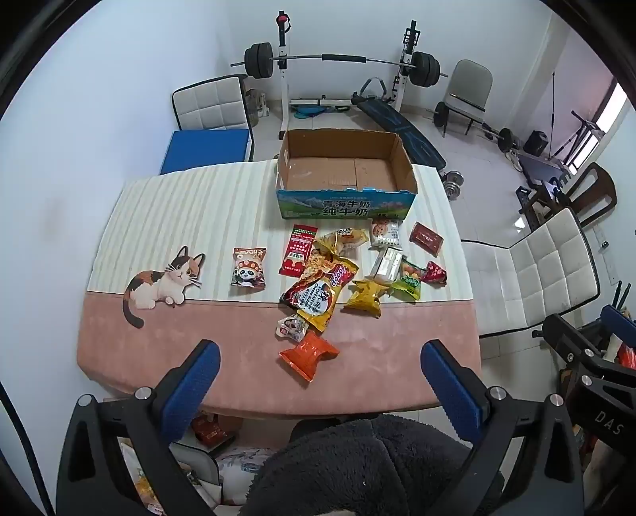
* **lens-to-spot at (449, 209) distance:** 633 mm
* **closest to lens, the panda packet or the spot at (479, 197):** the panda packet
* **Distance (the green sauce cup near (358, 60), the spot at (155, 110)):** not in this picture
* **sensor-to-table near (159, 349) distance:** 464 mm
